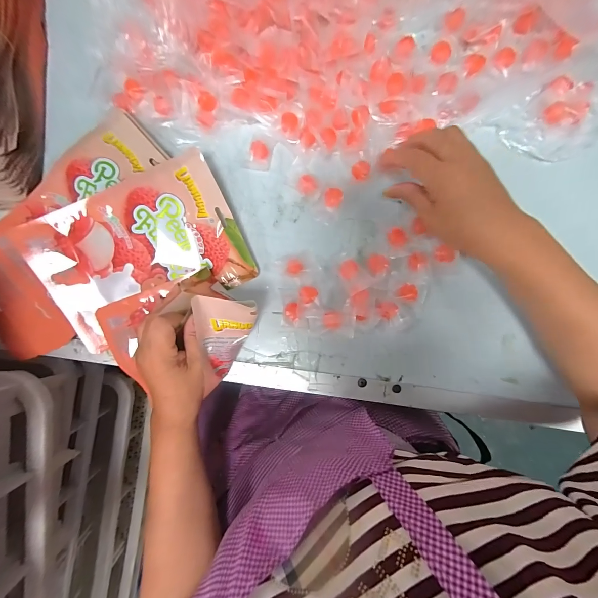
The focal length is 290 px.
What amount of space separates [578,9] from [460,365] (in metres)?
0.371

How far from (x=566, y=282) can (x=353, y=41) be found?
12.59 inches

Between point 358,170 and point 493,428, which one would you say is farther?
point 493,428

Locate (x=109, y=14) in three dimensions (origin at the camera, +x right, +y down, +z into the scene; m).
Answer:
(-0.196, -0.294, 0.297)

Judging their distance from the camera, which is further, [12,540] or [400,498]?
[12,540]

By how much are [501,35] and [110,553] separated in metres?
0.922

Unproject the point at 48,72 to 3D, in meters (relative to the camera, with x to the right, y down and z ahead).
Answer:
(-0.306, -0.276, 0.351)

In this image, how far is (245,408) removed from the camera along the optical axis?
43.4cm

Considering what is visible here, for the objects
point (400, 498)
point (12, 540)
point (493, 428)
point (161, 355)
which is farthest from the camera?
point (493, 428)

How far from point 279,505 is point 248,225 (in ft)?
0.919

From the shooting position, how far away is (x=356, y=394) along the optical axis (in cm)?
33.1

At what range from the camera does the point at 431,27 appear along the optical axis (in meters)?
0.339

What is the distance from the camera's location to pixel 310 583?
0.191m

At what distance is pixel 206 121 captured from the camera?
33.6 cm

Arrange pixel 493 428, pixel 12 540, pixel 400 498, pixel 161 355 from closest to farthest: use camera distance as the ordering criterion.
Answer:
pixel 400 498, pixel 161 355, pixel 12 540, pixel 493 428

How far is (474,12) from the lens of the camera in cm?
32.2

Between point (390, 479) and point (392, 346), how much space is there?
145mm

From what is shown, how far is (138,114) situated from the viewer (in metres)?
0.340

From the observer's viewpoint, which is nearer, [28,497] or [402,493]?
[402,493]

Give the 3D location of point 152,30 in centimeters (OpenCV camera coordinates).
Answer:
(-14.7, -27.0, 28.9)

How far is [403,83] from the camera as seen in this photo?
1.049 feet

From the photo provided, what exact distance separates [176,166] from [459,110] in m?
0.324

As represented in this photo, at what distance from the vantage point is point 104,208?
31.6 centimetres
